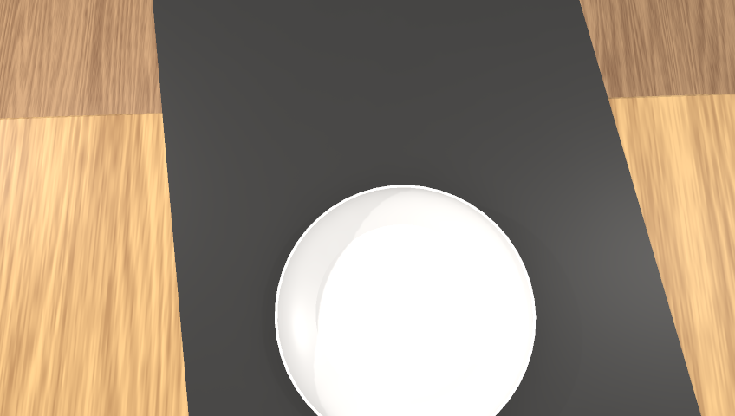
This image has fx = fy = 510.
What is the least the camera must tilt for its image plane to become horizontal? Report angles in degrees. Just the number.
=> 13
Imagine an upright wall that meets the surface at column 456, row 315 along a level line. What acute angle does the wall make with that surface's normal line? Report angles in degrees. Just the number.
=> 0
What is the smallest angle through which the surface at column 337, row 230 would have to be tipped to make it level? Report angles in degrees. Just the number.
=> 25
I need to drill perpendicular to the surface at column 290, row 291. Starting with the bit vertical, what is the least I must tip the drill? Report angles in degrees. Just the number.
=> 32
